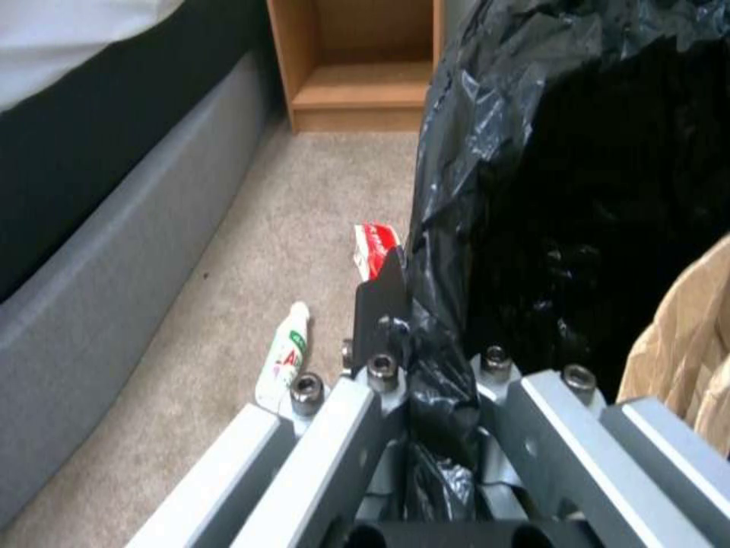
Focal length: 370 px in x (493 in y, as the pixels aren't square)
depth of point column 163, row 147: approx. 61.0 centimetres
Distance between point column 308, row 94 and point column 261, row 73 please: approx. 12.4 centimetres
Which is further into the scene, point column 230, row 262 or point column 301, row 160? point column 301, row 160
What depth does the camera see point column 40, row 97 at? approx. 41.6 centimetres
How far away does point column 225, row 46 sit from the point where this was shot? approx. 74.2 centimetres
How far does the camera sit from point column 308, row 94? approx. 96.8 centimetres
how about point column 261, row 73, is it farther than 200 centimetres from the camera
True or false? false
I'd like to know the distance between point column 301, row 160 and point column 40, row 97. approx. 53.7 centimetres
